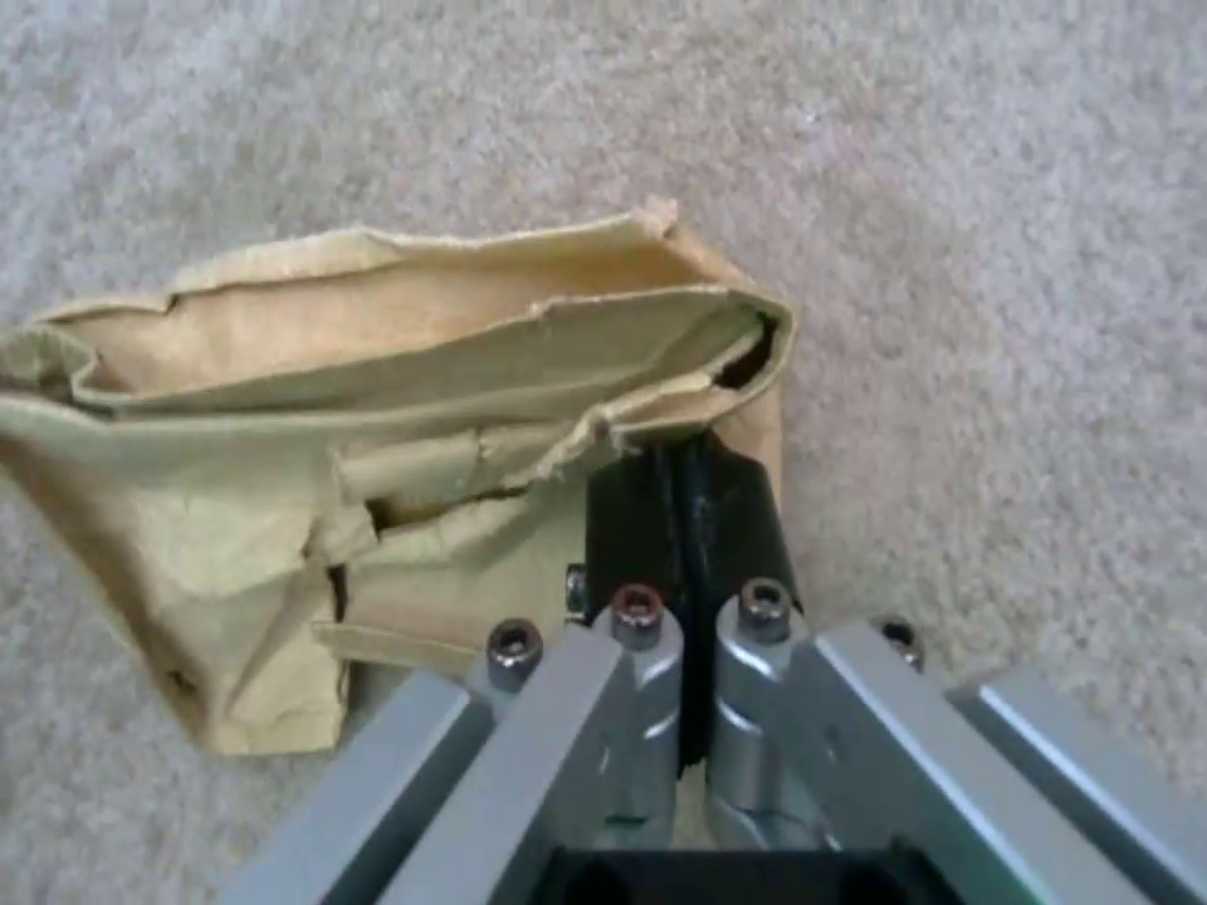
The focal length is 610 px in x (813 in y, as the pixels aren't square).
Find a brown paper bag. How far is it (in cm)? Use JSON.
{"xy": [307, 460], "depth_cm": 12.8}
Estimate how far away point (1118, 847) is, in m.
0.063
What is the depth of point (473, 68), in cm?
17.7
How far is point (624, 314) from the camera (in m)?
0.116
